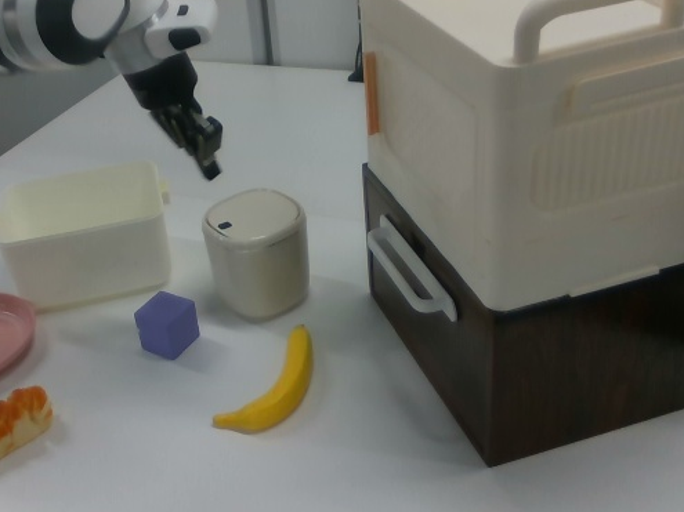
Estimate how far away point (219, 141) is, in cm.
96.8
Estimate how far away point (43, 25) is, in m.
0.761
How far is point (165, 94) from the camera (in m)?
0.916
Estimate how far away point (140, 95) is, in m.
0.924
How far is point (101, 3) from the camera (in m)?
0.788
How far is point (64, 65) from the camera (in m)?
0.795
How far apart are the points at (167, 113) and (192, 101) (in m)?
0.052
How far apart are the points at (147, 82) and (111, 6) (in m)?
0.121
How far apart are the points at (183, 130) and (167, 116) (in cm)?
2.8
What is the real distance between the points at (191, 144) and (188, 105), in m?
0.059
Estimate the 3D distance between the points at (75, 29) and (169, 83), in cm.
16.0
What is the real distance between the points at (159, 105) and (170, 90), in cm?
2.2
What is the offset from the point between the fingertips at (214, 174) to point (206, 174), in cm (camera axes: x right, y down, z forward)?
-1.0, 0.1, -1.3
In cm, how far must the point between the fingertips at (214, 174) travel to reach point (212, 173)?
2.0
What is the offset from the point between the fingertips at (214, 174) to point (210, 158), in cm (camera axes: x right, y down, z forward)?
-0.4, -1.8, -2.5
